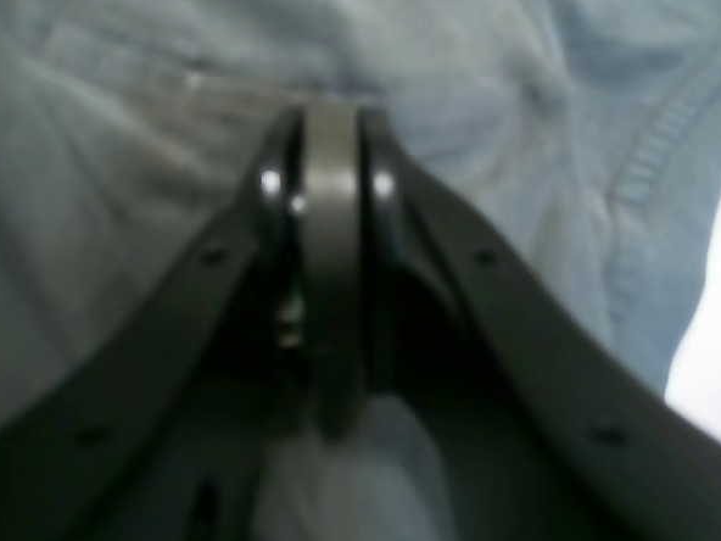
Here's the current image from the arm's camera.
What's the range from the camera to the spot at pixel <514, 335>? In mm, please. Depth: 70 mm.
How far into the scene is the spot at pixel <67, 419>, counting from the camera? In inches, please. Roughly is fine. It's 2 in away.
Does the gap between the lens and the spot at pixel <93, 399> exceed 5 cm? Yes.
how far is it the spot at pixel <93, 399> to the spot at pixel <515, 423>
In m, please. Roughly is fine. It's about 0.04 m.
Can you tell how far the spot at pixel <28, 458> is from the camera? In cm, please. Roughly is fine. Roughly 6 cm.
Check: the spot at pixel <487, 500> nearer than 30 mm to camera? No.
